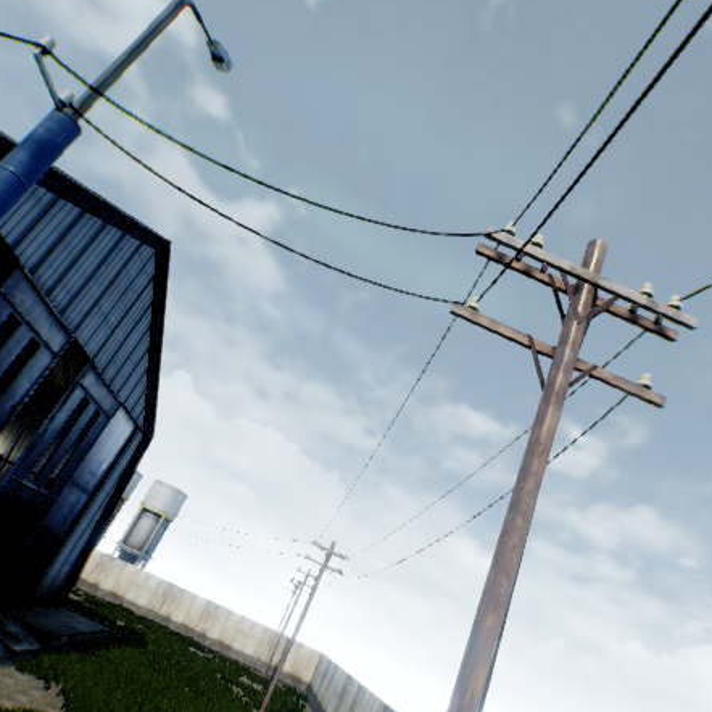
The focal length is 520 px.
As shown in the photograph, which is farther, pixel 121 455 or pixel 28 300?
pixel 121 455

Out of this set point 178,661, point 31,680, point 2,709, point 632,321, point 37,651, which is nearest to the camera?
point 632,321

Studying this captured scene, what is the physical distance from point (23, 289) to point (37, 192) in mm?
3010

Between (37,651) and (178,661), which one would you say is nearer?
(37,651)

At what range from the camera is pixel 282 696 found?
112 feet

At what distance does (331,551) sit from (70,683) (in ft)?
45.9

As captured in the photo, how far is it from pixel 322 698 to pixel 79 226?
33.5 metres

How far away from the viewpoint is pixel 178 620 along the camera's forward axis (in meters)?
45.5

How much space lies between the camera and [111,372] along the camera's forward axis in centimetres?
2455

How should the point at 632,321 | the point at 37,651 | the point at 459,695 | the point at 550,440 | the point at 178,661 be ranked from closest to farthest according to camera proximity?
the point at 459,695, the point at 550,440, the point at 632,321, the point at 37,651, the point at 178,661

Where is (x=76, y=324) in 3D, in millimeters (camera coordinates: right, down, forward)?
(-10913, -1056, 20473)

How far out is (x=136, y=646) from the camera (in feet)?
93.7

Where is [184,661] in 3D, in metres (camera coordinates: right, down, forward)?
(-11.17, 20.00, 31.37)

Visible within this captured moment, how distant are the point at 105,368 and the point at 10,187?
21.7 m

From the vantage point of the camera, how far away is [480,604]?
12.8 ft

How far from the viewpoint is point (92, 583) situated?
4596cm

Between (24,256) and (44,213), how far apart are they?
148 cm

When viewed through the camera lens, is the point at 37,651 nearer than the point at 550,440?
No

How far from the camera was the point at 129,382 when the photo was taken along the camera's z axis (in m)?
26.7

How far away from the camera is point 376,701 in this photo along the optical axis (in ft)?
69.5

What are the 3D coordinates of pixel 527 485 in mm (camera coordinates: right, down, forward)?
(1486, 1148, 4346)

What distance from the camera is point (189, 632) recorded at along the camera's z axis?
45.2m

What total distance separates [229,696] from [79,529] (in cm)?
1233
